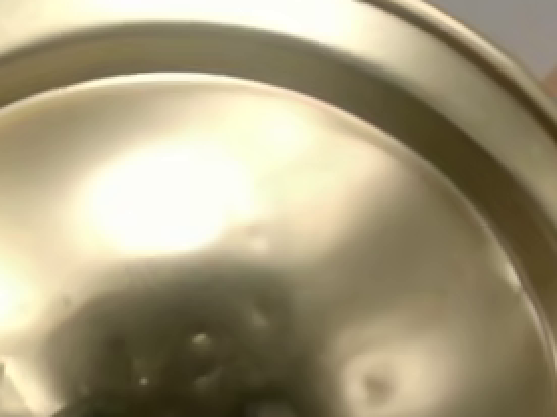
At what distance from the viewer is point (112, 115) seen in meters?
0.14

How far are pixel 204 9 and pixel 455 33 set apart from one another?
0.141ft

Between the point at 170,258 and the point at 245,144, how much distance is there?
0.96 inches

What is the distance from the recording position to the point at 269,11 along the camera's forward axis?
0.446 feet

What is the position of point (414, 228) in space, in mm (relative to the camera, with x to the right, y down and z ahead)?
(25, 4, 143)

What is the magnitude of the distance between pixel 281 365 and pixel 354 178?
1.42 inches

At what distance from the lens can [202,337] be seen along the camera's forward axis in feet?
0.45

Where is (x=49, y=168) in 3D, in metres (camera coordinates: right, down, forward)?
(-0.040, -0.007, 0.139)

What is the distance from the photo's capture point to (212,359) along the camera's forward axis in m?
0.14

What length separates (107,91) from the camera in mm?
140

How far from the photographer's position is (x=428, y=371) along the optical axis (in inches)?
5.61

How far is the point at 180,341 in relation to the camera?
0.14 meters

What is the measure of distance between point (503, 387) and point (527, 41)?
0.39m

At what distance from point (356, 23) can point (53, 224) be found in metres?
0.06

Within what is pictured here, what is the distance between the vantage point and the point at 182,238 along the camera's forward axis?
0.14 m

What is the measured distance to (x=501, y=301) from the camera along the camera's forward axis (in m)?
0.14

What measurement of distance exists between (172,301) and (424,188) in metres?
0.05

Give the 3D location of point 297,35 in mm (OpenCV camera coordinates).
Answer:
(3, -30, 137)
